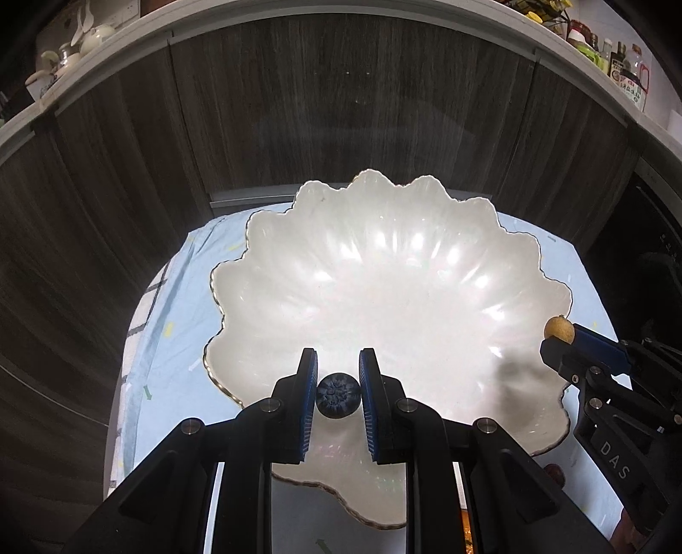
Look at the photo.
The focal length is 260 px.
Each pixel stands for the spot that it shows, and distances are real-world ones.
Question: Distance between the spot at pixel x=226, y=223 and the spot at pixel x=333, y=145 please
Answer: 22.3 centimetres

Question: I want to know how far the spot at pixel x=251, y=211 is from the spot at pixel x=341, y=196.
Answer: 13.6 centimetres

Question: Depth of the spot at pixel x=205, y=385 from the viewer?
Answer: 18.0 centimetres

Question: From this vantage point, how far off is the spot at pixel x=479, y=139?
Answer: 35.8 centimetres

